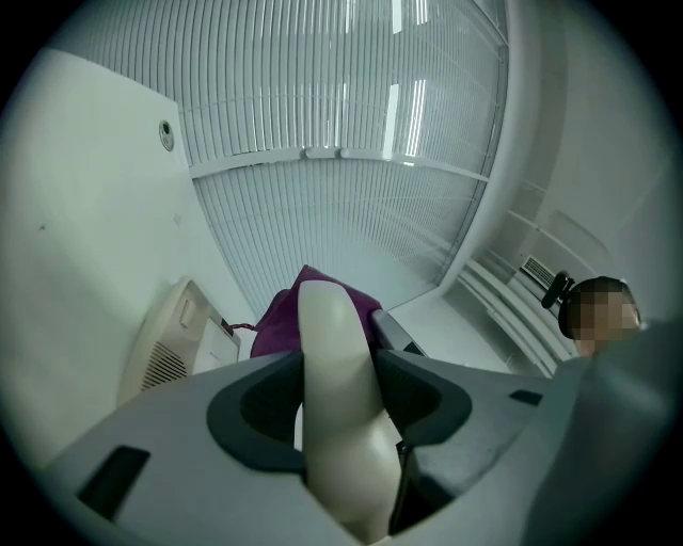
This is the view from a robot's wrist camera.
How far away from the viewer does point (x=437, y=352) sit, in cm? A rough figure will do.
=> 114cm
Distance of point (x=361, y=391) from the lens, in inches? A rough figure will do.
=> 3in
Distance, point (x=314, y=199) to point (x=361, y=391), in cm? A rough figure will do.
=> 55cm
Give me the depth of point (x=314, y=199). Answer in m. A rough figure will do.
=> 0.52m
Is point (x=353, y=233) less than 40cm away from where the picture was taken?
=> no
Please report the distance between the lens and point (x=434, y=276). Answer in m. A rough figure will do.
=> 1.35m
